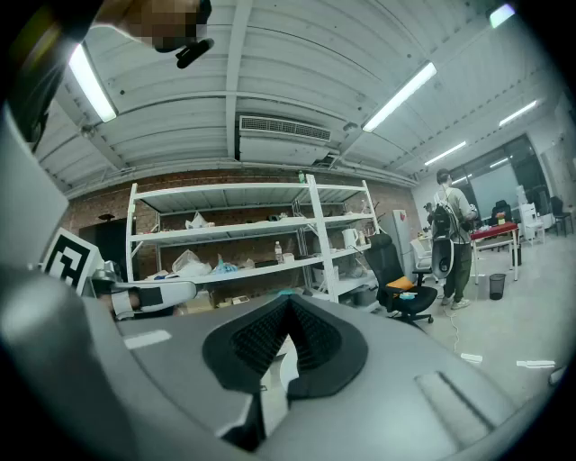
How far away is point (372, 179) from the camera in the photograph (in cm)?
294.4

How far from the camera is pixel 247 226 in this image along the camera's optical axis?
1.193 m

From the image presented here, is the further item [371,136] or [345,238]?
[371,136]

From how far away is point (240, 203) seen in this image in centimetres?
171.6

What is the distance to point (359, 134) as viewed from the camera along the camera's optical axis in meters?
1.687

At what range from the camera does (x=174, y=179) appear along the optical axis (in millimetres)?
1628

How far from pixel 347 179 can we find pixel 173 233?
302.2cm

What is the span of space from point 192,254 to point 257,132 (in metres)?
1.578

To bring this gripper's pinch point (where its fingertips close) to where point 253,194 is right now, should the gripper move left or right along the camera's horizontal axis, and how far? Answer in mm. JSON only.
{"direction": "left", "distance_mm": 399}

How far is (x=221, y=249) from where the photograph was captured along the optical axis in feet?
5.434

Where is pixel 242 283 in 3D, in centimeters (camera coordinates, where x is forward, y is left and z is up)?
(163.2, 59.3, -71.6)

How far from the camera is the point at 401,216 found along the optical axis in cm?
209.4

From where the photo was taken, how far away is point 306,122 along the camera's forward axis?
167.0cm

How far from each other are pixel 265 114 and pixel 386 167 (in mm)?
3219

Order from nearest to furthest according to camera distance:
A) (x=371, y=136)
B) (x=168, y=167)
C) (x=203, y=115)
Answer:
(x=203, y=115)
(x=168, y=167)
(x=371, y=136)

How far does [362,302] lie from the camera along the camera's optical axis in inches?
59.13

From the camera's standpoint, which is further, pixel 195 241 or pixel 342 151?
pixel 342 151

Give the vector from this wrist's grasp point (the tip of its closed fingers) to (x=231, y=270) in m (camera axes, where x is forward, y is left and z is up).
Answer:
(1.008, 0.492, -0.323)

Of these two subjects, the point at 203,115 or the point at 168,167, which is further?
the point at 168,167

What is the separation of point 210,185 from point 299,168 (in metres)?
1.487

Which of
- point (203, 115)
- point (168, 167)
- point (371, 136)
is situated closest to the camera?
point (203, 115)

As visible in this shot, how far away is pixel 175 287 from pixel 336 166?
105.02 inches

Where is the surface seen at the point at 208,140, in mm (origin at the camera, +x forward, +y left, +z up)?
(1626, 1181, 1287)

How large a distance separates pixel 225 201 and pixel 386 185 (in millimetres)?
3871

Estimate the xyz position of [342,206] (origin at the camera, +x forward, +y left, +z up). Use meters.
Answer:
(2.378, -0.997, 0.393)

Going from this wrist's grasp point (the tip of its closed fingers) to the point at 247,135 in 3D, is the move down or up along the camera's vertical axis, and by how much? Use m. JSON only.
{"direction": "up", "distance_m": 1.226}

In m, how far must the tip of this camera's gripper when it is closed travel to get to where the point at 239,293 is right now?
1.799
